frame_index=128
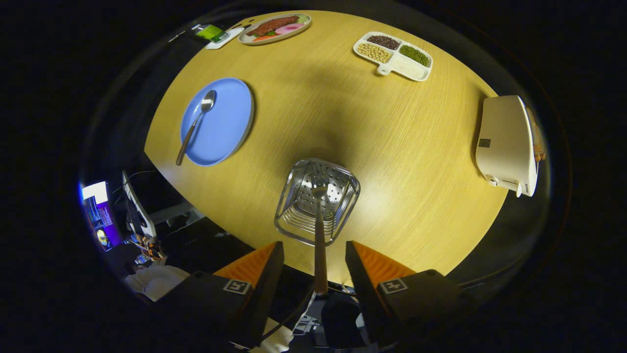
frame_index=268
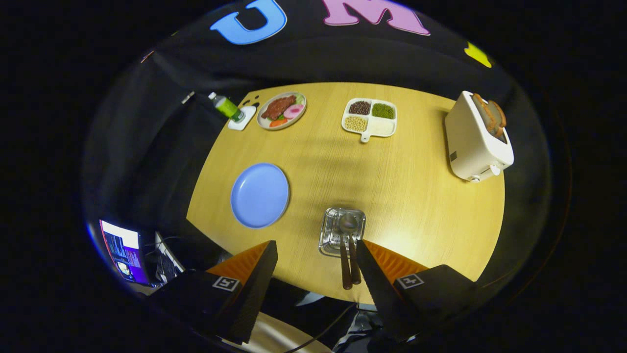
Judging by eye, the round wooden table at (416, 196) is 12.9 inches from the camera.
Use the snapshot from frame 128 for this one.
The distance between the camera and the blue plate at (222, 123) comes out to 10.4 inches.
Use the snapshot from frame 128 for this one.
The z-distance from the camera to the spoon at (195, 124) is 10.7 inches.
